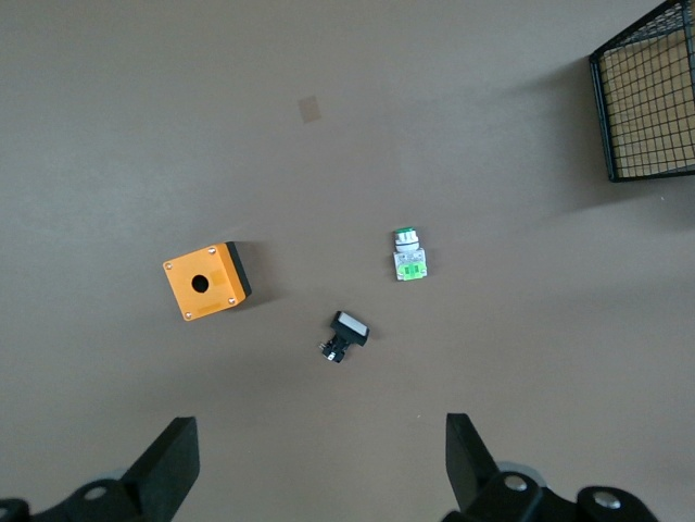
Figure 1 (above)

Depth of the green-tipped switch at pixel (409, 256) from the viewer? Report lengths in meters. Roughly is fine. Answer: Somewhere near 0.52 metres.
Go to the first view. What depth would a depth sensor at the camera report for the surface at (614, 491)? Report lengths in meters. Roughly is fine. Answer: Looks like 0.10 metres.
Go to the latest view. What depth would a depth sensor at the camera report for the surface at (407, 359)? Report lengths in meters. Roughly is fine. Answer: About 0.57 metres.
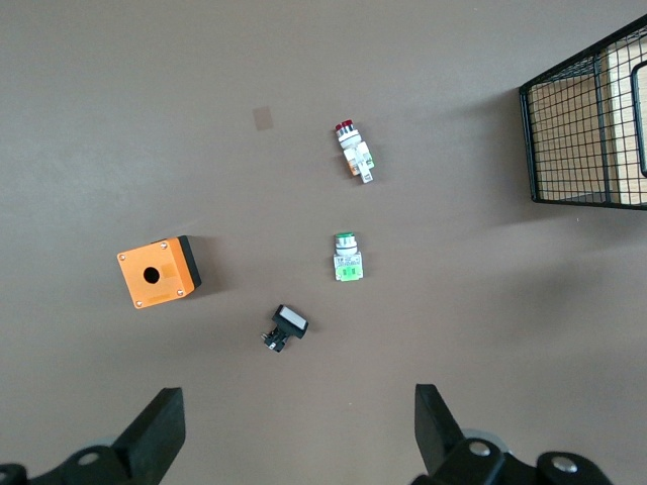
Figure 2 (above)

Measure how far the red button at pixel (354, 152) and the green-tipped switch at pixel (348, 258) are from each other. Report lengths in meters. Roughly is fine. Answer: Estimated: 0.14 metres.
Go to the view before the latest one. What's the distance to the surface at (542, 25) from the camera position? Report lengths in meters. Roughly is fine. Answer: Depth: 0.50 metres.
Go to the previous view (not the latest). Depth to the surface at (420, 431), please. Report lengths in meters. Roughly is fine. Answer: It's about 0.58 metres away.
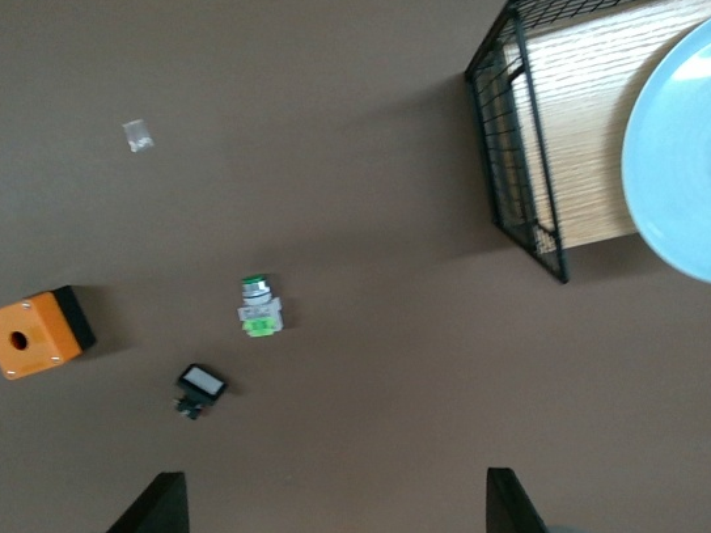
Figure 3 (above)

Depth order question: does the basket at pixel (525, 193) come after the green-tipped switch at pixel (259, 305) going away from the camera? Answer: No
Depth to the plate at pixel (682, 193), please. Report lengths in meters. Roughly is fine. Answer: I'd estimate 0.35 metres.
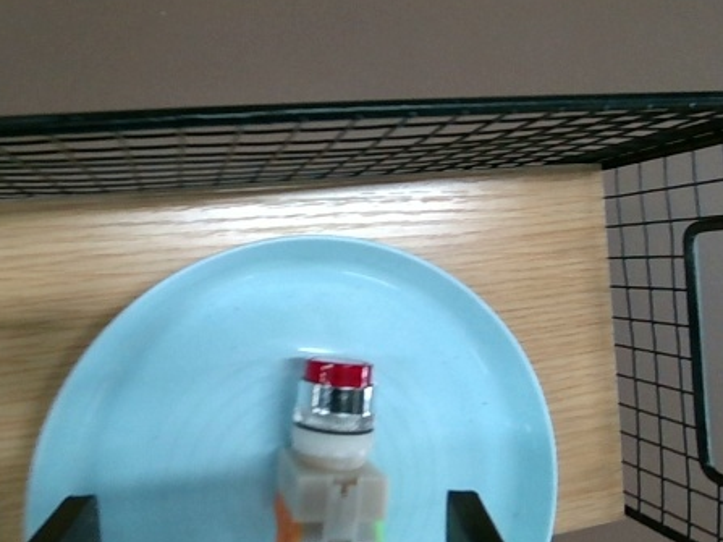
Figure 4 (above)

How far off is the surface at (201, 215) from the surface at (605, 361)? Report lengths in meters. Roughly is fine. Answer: Approximately 0.18 metres.
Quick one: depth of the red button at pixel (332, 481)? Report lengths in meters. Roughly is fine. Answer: Maybe 0.20 metres.
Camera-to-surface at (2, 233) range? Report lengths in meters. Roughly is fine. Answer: 0.20 metres or so.
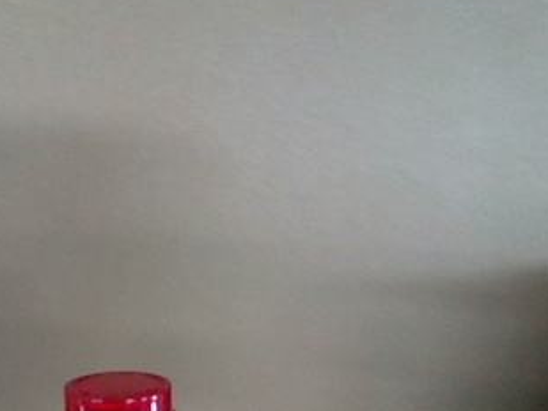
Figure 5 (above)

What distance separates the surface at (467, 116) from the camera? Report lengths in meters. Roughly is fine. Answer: It's roughly 0.31 metres from the lens.
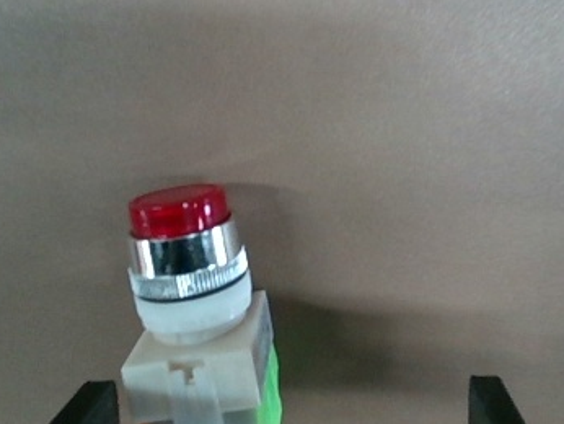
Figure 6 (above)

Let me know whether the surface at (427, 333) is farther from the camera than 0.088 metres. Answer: Yes
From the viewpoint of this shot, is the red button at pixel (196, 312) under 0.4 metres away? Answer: Yes
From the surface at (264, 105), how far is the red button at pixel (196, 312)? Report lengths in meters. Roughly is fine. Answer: About 0.06 metres.
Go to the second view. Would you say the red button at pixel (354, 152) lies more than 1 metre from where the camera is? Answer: No
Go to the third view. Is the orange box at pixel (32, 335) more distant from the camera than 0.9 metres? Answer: No
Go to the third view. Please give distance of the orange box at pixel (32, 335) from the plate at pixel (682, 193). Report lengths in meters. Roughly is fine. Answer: That's roughly 0.62 metres.
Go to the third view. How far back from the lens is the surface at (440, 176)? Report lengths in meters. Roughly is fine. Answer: Maybe 0.52 metres.
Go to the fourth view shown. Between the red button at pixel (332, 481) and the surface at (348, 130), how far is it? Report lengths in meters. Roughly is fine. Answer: Roughly 0.11 metres in a straight line.
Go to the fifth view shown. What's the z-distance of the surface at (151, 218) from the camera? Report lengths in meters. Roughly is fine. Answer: Depth: 0.30 metres.
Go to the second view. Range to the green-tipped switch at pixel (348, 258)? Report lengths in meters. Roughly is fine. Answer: Its depth is about 0.53 metres.
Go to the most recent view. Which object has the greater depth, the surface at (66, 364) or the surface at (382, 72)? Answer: The surface at (66, 364), it's more distant.
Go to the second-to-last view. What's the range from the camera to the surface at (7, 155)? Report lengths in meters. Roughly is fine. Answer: It's roughly 0.29 metres from the lens.
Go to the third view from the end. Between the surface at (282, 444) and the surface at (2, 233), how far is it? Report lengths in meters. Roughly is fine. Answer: Approximately 0.12 metres.
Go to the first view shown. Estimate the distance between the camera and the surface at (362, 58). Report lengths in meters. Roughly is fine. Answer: Its depth is about 0.51 metres.
